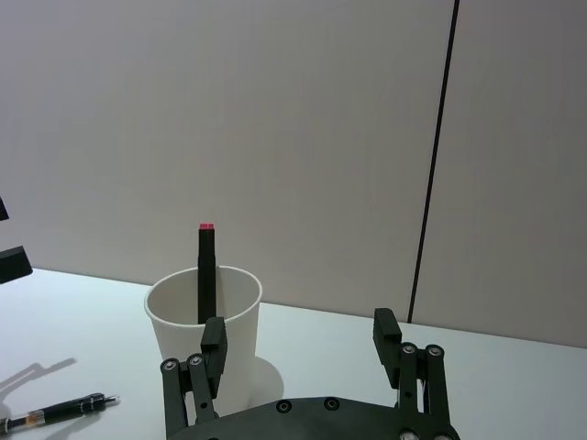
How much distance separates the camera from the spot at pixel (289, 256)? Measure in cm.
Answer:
43.9 centimetres
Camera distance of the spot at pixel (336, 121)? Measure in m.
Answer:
0.375 metres
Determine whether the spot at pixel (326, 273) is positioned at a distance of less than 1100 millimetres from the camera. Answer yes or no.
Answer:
yes
